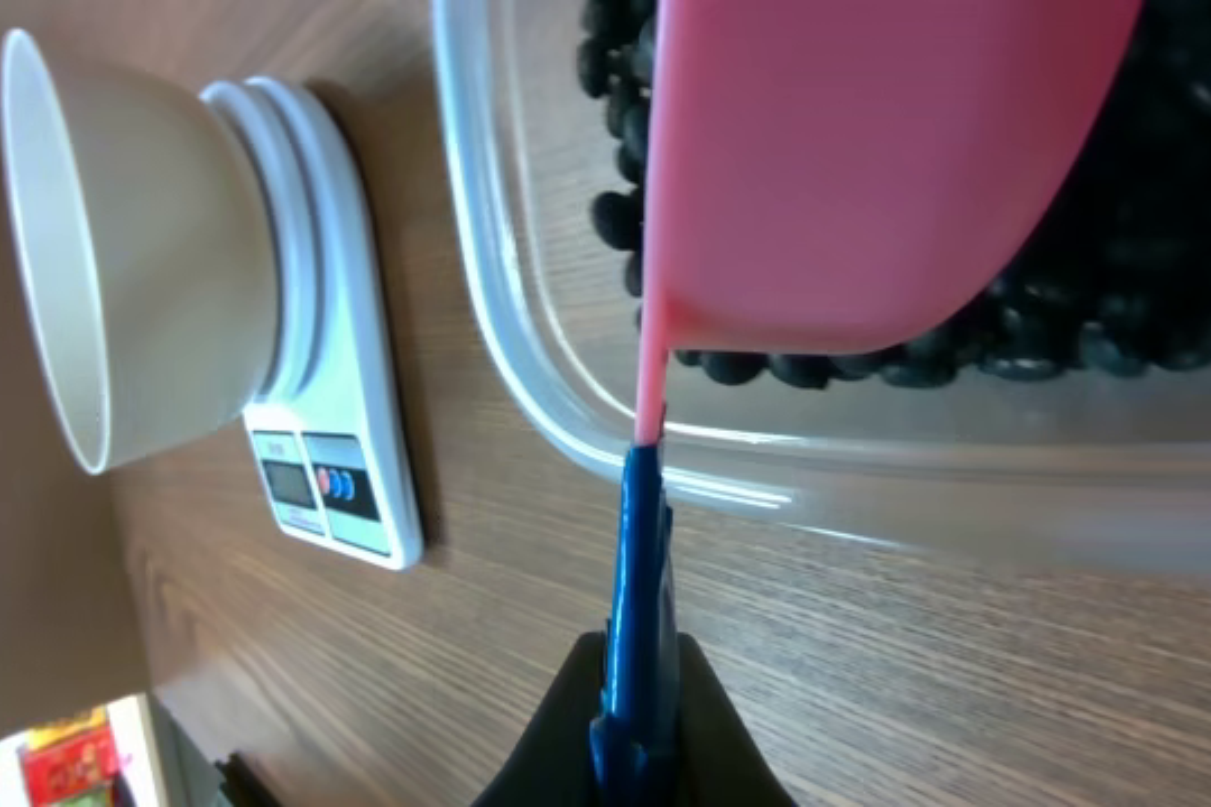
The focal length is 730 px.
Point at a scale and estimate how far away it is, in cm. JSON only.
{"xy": [321, 413], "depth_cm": 31.8}
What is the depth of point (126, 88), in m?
0.250
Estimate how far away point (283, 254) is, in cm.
28.1
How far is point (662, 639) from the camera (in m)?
0.073
